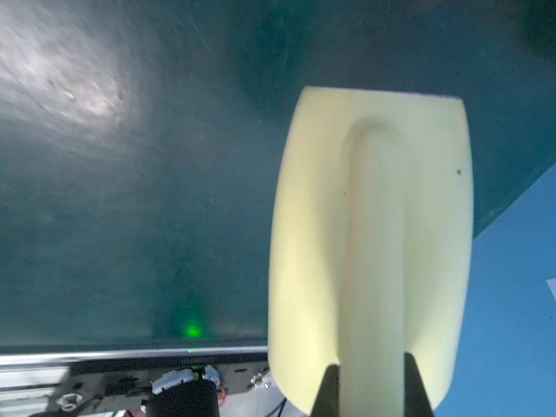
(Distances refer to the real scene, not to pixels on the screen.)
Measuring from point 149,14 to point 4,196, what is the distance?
0.363 ft

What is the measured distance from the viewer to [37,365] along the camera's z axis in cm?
28.5

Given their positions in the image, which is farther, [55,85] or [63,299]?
[63,299]

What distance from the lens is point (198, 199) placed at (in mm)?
217

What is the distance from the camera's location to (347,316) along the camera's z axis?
0.069m

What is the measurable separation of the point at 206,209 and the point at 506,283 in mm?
358

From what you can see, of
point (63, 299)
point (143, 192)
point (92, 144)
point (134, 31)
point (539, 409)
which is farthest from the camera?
point (539, 409)

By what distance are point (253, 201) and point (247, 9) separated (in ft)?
0.372

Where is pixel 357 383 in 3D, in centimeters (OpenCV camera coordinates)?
(1.6, 3.3, 6.4)

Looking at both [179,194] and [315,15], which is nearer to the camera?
[315,15]

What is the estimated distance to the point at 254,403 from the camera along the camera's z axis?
50.6 centimetres

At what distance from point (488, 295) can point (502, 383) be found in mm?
95

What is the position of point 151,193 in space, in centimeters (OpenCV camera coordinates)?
(-6.9, -0.8, 20.6)

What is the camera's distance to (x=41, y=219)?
20.1cm

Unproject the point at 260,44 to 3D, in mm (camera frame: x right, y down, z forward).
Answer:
(-7, -74, 161)

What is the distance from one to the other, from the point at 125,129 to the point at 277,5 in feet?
0.303

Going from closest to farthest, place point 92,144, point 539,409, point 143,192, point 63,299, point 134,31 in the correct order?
point 134,31 → point 92,144 → point 143,192 → point 63,299 → point 539,409

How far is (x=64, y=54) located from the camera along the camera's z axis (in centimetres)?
14.9

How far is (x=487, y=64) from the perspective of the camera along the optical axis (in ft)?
0.654

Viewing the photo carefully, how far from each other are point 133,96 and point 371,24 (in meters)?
0.122

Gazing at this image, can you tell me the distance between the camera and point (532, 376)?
1.045ft

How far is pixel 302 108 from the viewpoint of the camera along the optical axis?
99 mm

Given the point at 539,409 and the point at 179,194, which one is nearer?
the point at 179,194
